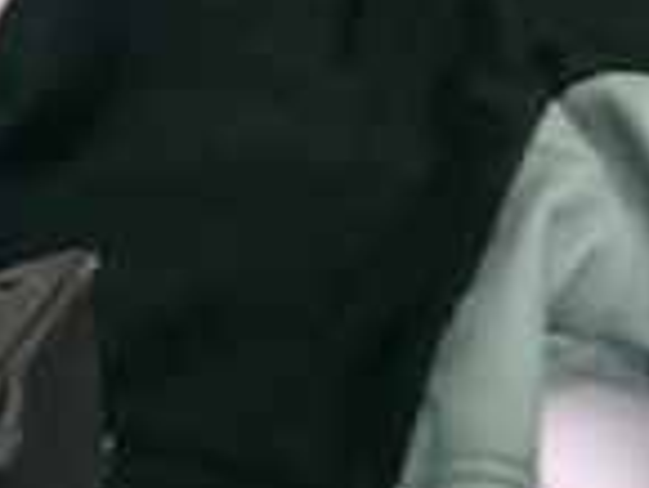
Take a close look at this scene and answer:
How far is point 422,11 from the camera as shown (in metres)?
0.186

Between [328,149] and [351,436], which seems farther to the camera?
[328,149]

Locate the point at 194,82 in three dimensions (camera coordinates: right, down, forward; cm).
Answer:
(-2.3, -2.8, 17.5)

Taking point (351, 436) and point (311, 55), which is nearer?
point (351, 436)

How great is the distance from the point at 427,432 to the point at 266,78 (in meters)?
0.076

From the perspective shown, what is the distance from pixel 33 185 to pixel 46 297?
0.073m

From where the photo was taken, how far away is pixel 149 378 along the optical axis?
150mm

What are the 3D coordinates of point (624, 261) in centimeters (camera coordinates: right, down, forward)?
(4.7, 0.3, 15.3)

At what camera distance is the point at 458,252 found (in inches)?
5.99

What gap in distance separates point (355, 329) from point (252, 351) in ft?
0.058

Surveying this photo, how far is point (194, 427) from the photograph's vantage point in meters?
0.148

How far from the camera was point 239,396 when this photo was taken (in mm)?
151

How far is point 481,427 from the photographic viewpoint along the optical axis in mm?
124

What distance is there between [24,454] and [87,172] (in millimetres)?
92

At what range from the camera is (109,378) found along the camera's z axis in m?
0.149

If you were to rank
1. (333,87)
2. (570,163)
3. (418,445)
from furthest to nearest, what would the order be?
1. (333,87)
2. (570,163)
3. (418,445)

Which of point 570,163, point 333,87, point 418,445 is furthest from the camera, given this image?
point 333,87

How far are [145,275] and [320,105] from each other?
0.046m

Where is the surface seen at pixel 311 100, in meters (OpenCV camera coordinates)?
(-0.002, -0.026, 0.179)

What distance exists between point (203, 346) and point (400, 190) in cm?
4.5

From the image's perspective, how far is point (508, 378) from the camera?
0.128 m

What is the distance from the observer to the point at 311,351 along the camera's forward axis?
157 millimetres
